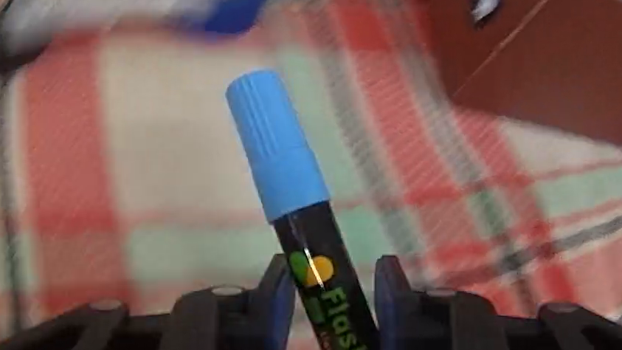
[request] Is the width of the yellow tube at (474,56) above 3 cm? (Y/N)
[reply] yellow tube not found
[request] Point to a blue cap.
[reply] (277,152)
